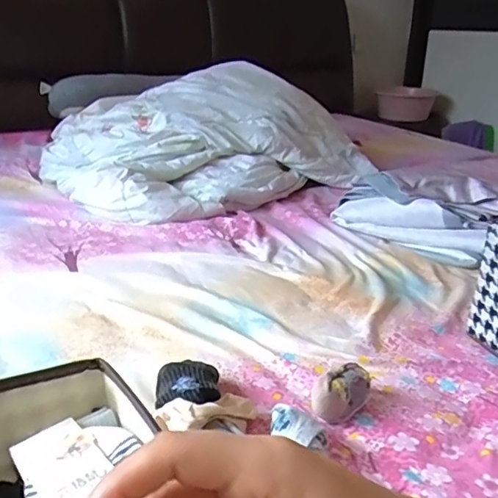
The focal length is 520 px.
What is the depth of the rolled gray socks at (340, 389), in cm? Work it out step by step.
Edge pixels: (341, 365), (341, 422)
Physical span: about 6.1 cm
Span in pixels = 422 - 365 = 57 px
Depth = focal length * physical span / span in pixels = 520 * 6.1 / 57 = 55.6 cm
